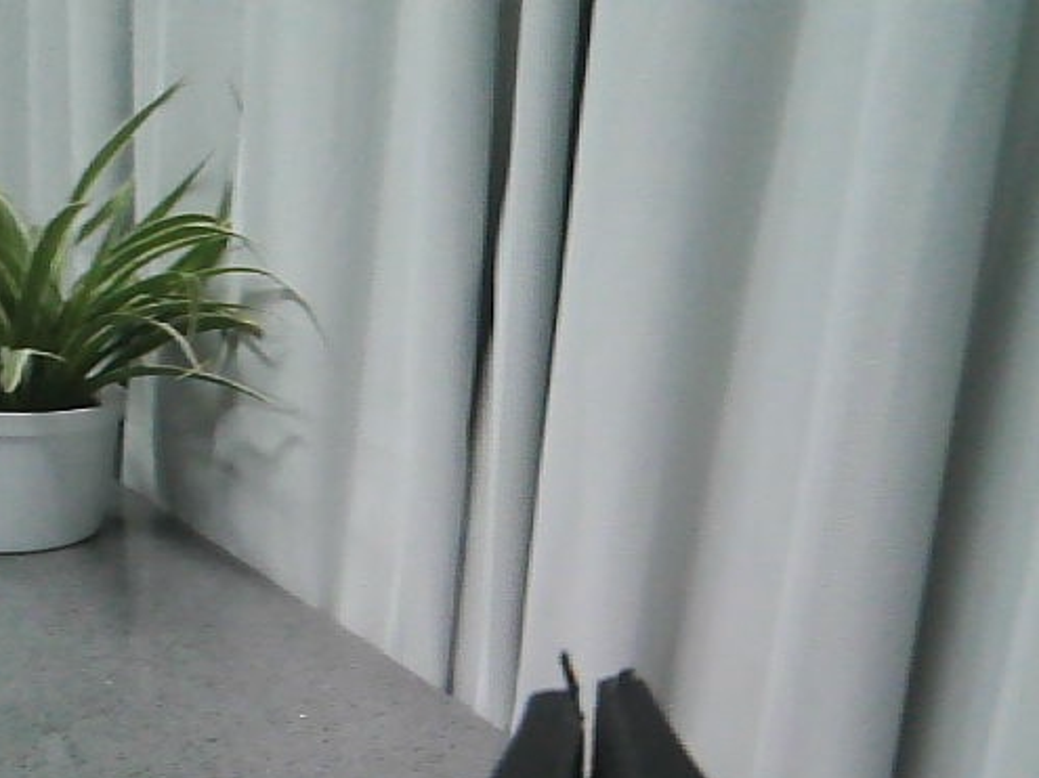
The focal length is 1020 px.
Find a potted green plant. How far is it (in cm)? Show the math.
Position in the image: (47, 315)
Edge pixels: (93, 158), (93, 531)
Size in the image = 531 - 158 = 373 px
Real size ≈ 33.0 cm
Distance = focal length · real size / size in the image = 1020 · 33.0 / 373 = 90.2 cm
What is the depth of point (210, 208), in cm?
89.6
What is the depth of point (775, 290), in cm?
56.4
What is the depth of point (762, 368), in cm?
57.3
